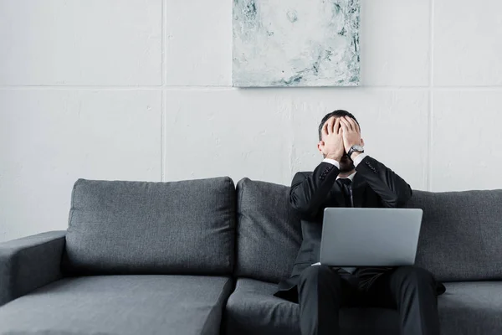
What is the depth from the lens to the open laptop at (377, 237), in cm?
213.9
